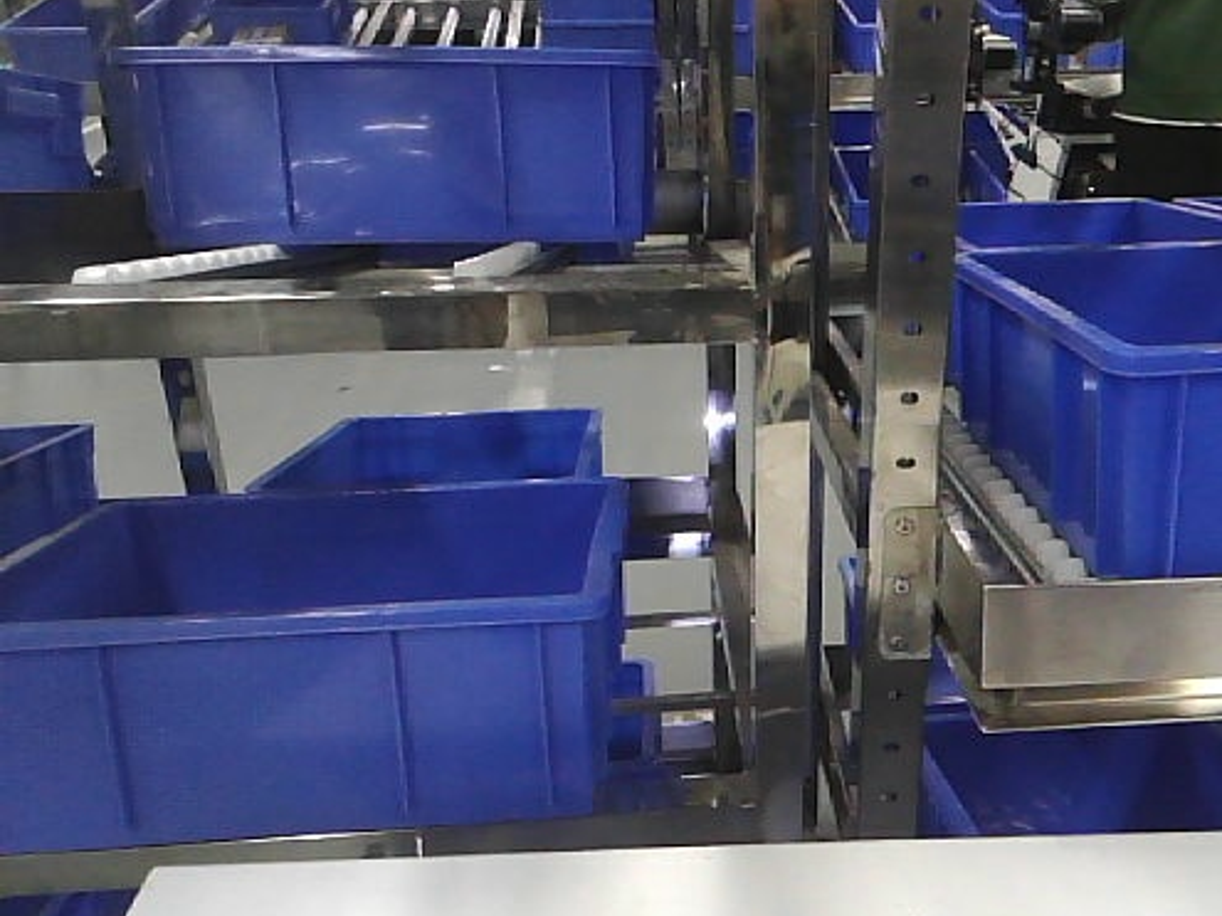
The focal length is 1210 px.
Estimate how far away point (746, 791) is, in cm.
94.0
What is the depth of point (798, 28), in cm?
70.1
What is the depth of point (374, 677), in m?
0.851
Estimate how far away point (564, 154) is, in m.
1.123
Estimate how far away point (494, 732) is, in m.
0.870
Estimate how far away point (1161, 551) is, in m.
0.766
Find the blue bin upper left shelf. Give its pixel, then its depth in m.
(336, 149), 1.105 m
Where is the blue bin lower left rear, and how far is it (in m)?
(440, 448), 1.571 m
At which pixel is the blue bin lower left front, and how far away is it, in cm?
(218, 665), 84.0 cm
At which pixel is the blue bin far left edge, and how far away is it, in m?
(48, 467), 1.419 m
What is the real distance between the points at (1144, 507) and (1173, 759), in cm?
77.3
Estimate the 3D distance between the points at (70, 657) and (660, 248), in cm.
82.1
